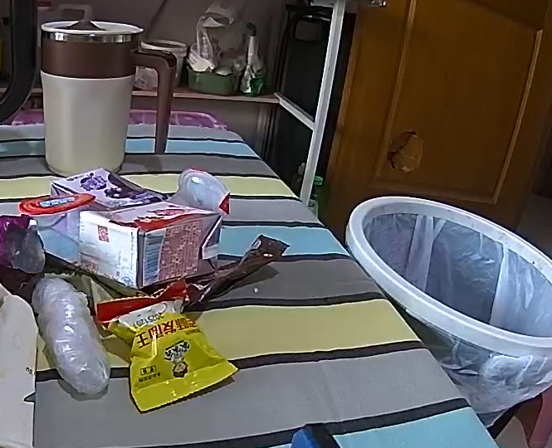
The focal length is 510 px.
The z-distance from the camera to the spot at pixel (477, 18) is 1.32 metres.
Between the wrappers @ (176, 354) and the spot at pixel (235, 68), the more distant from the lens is the spot at pixel (235, 68).
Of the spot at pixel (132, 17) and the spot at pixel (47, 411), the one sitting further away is the spot at pixel (132, 17).
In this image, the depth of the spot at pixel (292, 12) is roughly 1.45 metres.
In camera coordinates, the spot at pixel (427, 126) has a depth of 1.44 metres.
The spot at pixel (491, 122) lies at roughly 1.50 metres from the camera.
